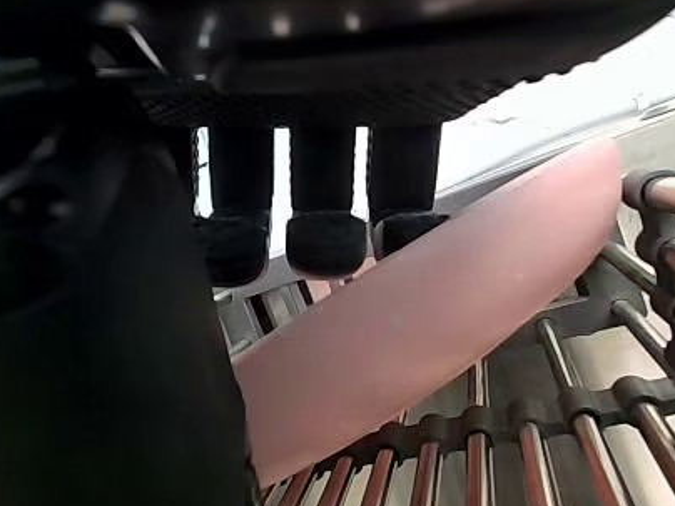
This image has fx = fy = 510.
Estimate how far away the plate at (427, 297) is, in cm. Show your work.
Real size ≈ 2.7 cm
Endpoints: (399, 253), (472, 365)
Apparent size = sqrt((472 - 399)^2 + (365 - 253)^2) = 134 px
Distance from the camera = focal length * real size / apparent size = 510 * 2.7 / 134 = 10.3 cm
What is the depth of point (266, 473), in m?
0.098
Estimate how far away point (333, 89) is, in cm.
7.2
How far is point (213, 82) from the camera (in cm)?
6.8
